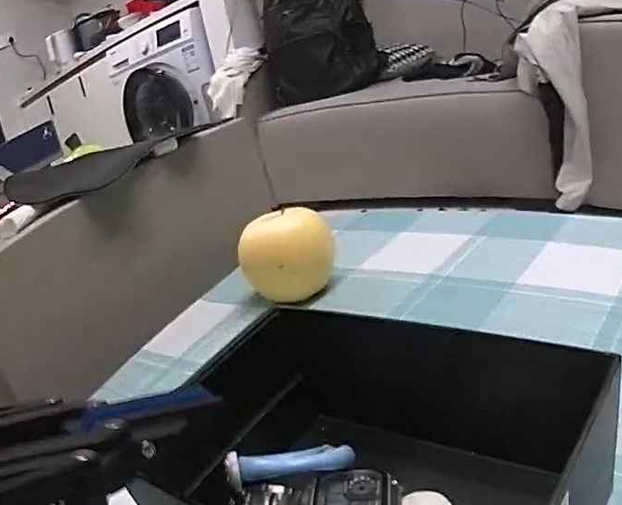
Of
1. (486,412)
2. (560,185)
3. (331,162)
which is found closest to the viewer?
(486,412)

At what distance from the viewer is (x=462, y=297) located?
1.287ft

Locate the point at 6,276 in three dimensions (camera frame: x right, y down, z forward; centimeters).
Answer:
(-26.3, 0.1, 44.1)

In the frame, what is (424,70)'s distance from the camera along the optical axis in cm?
166.2

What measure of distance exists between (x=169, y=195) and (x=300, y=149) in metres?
1.191

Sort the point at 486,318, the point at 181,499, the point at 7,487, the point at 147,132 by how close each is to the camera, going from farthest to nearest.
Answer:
the point at 147,132 → the point at 486,318 → the point at 181,499 → the point at 7,487

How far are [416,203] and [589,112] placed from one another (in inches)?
22.56

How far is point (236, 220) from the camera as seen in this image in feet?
2.033

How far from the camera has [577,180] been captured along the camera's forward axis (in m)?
1.224

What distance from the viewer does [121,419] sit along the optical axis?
0.180 meters

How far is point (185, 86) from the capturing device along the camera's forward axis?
85.70 inches

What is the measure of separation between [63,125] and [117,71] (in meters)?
0.694

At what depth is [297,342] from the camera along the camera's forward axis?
0.944 feet

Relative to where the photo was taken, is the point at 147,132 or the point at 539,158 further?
the point at 147,132

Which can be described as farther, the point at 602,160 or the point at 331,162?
the point at 331,162

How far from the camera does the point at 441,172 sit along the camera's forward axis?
1484 mm

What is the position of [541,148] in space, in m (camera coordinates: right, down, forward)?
(0.530, -0.274, 1.278)

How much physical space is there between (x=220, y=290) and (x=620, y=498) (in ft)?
1.332

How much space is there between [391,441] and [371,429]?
15mm

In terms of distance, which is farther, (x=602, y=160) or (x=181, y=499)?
(x=602, y=160)

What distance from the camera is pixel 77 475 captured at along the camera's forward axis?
0.136 meters

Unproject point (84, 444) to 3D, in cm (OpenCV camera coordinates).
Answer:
(-7.0, 5.1, 15.3)

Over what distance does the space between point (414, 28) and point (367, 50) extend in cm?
27.8
